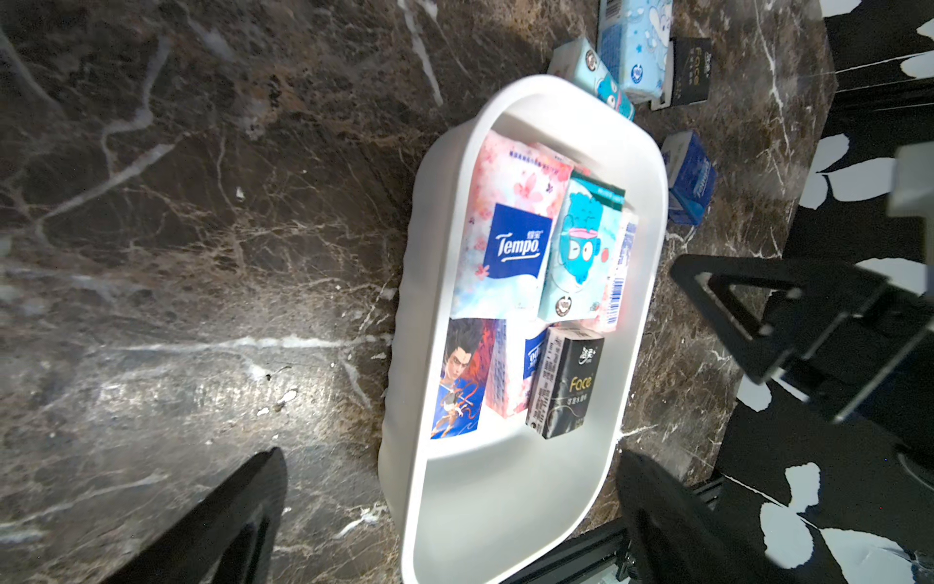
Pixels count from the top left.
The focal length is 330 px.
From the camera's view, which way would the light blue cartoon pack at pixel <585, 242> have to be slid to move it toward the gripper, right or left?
left

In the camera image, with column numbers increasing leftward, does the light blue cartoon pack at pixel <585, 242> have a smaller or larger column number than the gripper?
smaller

